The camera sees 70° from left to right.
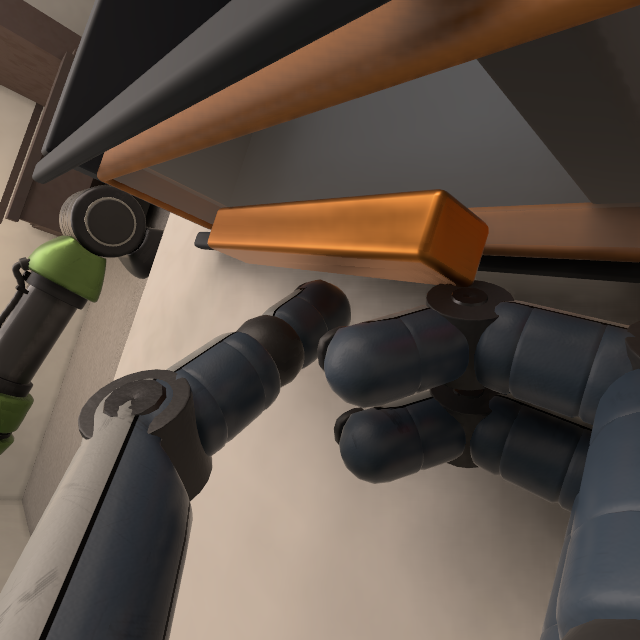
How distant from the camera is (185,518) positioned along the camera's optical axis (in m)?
0.071

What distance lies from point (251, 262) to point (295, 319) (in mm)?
49

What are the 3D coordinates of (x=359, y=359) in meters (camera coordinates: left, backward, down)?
(-0.007, -0.077, 0.007)

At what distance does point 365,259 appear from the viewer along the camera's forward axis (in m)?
0.092

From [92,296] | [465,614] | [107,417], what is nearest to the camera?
[107,417]

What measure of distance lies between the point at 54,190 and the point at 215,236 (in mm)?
2674

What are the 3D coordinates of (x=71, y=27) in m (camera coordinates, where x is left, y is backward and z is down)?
(1.766, -3.213, -2.078)

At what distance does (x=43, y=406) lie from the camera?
11.385 ft

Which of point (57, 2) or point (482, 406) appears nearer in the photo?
point (482, 406)

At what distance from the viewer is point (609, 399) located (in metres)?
0.065

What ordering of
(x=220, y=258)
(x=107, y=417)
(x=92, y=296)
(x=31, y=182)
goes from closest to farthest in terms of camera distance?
(x=107, y=417)
(x=220, y=258)
(x=92, y=296)
(x=31, y=182)

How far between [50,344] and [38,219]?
228.0cm

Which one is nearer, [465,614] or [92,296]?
[465,614]

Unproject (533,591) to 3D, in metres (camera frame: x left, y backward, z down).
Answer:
(-0.047, -0.099, 0.060)

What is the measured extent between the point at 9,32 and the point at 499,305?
119.33 inches

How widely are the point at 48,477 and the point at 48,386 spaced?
0.704 meters

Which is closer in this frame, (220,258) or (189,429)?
(189,429)

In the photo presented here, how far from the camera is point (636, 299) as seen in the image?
10.0 centimetres

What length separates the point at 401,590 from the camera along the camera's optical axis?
122mm

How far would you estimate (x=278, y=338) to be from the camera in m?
0.103

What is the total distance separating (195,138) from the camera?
0.095m

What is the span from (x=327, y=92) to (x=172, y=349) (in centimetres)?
23.3

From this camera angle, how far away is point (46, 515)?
0.211 feet
